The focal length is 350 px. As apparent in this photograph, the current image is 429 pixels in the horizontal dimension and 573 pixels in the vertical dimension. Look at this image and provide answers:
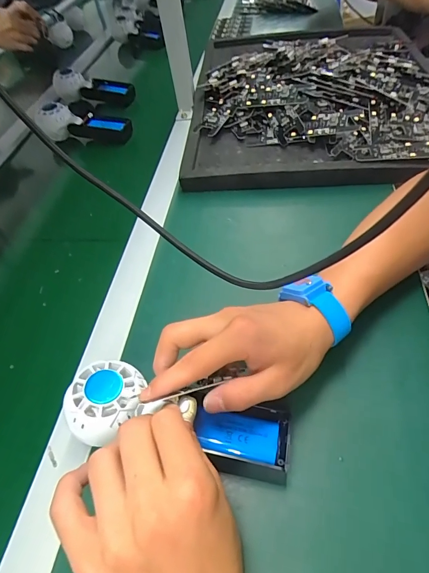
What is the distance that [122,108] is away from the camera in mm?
721

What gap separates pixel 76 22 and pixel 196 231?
1061mm

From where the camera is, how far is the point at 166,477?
0.599 feet

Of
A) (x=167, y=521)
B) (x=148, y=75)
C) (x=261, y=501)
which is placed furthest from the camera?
(x=148, y=75)

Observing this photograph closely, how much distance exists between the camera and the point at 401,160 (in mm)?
450

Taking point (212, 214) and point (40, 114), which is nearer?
point (212, 214)

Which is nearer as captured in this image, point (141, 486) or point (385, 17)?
point (141, 486)

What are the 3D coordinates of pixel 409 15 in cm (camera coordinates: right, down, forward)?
(43.5, -60.3, 79.2)

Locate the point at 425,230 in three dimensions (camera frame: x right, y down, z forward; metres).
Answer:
(0.194, -0.051, 0.327)

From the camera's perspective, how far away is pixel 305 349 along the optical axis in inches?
10.39

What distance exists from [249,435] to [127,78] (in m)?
1.08

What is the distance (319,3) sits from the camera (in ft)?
3.27

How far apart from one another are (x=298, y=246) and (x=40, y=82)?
1019 millimetres

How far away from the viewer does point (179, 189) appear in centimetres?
49.7

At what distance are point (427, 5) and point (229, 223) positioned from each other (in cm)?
76.4

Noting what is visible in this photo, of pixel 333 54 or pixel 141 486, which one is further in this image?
pixel 333 54

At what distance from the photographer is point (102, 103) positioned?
2.421ft

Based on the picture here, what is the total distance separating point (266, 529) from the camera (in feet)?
0.83

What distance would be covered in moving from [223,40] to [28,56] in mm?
556

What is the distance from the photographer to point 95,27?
1553mm

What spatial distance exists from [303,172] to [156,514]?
1.369 ft

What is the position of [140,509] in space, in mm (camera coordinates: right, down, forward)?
(-35, 106, 170)

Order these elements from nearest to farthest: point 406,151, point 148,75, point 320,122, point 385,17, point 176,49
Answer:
point 406,151
point 320,122
point 176,49
point 385,17
point 148,75
